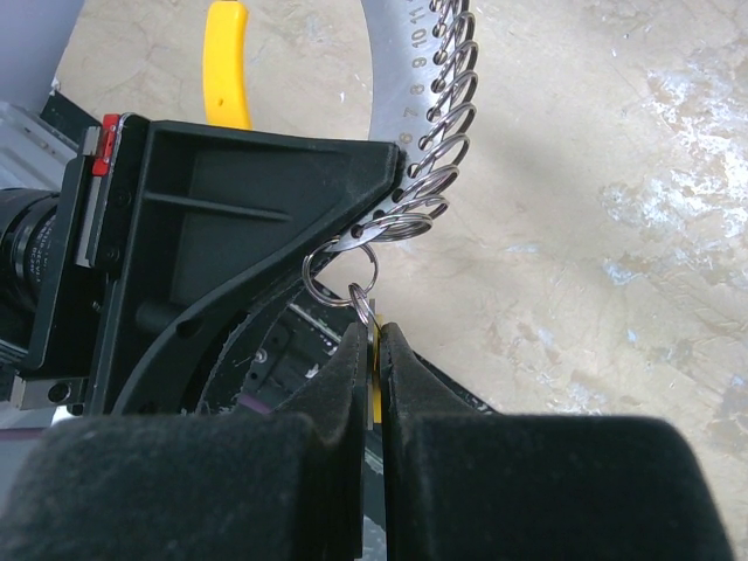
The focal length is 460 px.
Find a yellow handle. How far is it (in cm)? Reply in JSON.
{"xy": [224, 94], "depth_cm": 16.0}
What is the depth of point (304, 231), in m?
0.134
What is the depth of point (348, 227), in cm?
13.8
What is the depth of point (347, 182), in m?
0.130
